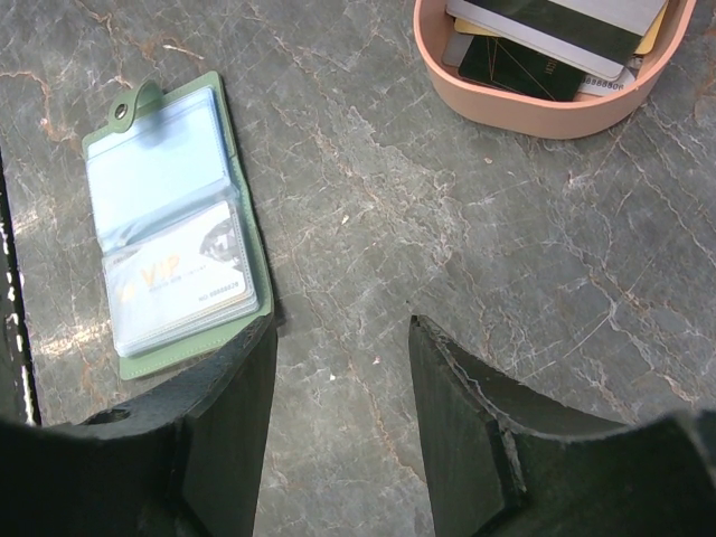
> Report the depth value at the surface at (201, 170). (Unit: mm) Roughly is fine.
266 millimetres.
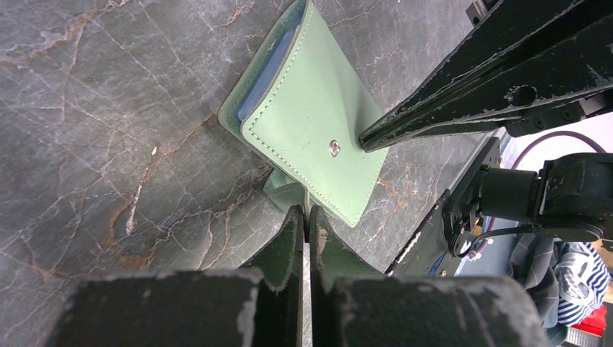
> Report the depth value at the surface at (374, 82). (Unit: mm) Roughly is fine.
217 millimetres.
